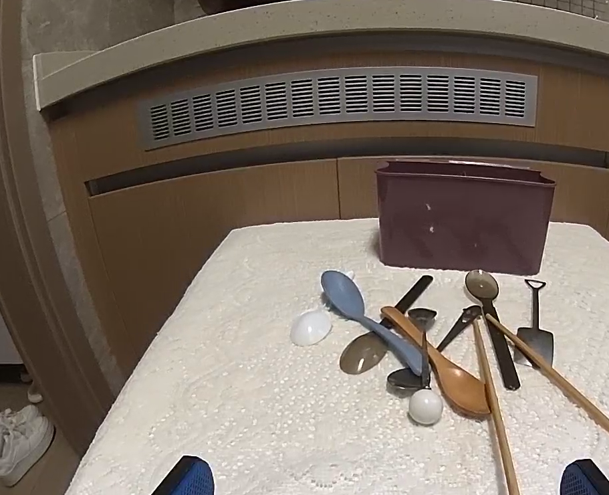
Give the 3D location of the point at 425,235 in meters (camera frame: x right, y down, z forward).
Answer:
(0.125, -0.014, 0.418)

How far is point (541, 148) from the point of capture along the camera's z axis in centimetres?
53.5

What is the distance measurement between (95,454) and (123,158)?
51.7 cm

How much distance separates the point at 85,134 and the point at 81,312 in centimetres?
32.5

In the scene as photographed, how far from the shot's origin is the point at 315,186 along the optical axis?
61.3 centimetres

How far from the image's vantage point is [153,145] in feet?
2.035

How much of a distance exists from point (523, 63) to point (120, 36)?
83.8cm

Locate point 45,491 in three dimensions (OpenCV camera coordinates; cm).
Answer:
(-70.4, 55.0, 76.3)

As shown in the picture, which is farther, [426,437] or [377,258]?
[377,258]

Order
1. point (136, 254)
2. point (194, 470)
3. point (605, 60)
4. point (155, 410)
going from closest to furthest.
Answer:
1. point (194, 470)
2. point (155, 410)
3. point (605, 60)
4. point (136, 254)

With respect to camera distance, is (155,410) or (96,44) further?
(96,44)

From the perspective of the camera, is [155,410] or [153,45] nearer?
[155,410]

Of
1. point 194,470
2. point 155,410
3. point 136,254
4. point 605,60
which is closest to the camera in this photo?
point 194,470

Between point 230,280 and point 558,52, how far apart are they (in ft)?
1.791

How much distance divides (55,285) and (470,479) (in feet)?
2.316

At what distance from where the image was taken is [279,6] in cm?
49.7

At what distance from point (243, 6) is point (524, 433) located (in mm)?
816

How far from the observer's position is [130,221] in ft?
2.215

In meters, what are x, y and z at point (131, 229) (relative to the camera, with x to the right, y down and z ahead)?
(-0.305, -0.043, 0.682)

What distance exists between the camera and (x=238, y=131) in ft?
1.953

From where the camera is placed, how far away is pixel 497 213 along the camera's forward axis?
15.14 inches

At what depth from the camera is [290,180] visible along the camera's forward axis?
0.615 m

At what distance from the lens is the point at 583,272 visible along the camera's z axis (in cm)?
39.2
